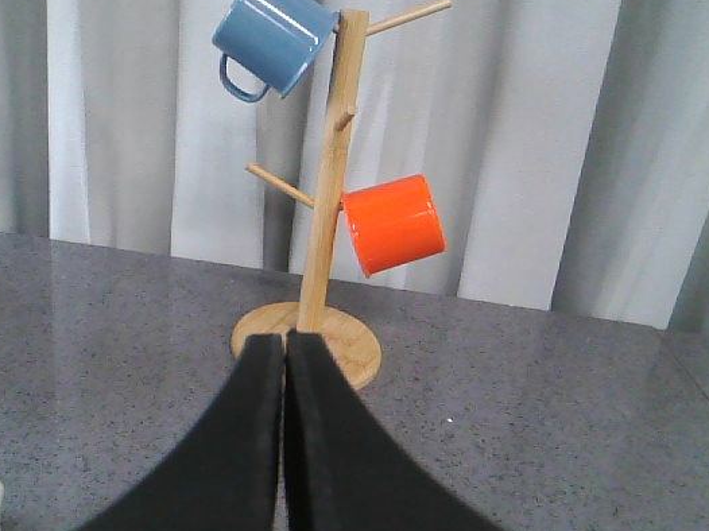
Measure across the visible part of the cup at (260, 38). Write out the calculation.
Actual span ≈ 6.7 cm
Edges: (225, 16), (306, 68)
Span in pixels = √((306 - 225)² + (68 - 16)²) = 96 px
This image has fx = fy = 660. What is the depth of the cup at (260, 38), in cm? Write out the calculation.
Depth = focal length × actual span / span in pixels = 660 × 6.7 / 96 = 46.1 cm
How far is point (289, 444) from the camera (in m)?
0.096
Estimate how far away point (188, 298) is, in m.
0.646
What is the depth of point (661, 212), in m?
0.636
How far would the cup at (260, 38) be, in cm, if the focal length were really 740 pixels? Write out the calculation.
Depth = focal length × actual span / span in pixels = 740 × 6.7 / 96 = 51.6 cm
